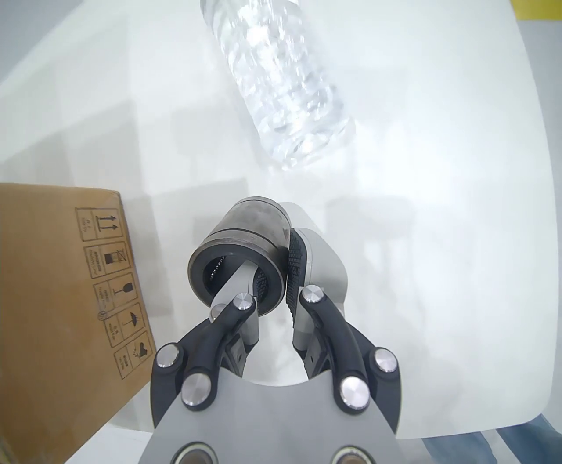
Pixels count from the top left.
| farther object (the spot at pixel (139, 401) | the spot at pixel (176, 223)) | The spot at pixel (139, 401) |
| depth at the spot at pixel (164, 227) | 24.1 cm |
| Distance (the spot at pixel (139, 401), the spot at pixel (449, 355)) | 40.8 cm |
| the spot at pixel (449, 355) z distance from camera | 19.8 cm |
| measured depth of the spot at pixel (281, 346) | 24.1 cm |
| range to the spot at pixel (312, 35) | 18.2 cm |
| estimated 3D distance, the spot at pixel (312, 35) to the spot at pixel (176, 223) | 23.0 cm |
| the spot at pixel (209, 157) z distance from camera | 21.7 cm |
